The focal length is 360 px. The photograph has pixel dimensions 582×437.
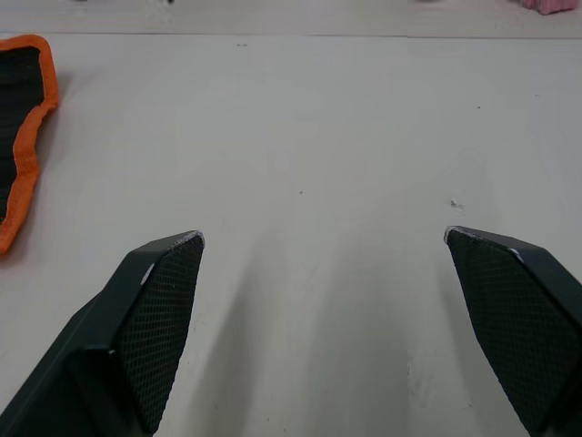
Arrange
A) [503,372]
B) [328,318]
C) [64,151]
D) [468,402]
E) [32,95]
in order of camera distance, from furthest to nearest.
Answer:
[32,95] → [64,151] → [328,318] → [468,402] → [503,372]

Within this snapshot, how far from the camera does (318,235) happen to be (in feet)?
0.47

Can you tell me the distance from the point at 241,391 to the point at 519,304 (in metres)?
0.08

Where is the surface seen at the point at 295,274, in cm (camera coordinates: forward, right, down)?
(13.1, 0.3, 2.1)

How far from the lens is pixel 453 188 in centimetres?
15.3

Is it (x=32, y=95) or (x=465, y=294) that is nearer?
(x=465, y=294)

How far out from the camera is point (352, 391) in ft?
0.34

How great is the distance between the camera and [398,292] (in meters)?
0.12

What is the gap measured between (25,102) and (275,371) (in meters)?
0.24

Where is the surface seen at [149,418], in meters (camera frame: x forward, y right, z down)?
(0.067, -0.026, 0.038)

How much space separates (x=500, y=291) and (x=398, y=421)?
47 millimetres

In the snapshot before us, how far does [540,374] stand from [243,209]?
117 millimetres

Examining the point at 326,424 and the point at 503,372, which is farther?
the point at 326,424

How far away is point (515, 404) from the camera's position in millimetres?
72

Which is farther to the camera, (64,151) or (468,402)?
(64,151)

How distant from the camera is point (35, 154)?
19.8 centimetres

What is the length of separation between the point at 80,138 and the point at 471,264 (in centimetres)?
21.0

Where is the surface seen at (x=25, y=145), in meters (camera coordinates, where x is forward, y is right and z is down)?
(0.190, -0.141, -0.038)

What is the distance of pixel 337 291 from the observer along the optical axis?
0.12m

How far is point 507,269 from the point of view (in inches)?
2.89

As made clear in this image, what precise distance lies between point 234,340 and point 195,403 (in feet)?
0.07

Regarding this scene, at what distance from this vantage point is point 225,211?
0.15m

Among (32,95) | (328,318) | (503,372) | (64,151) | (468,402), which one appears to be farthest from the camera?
(32,95)
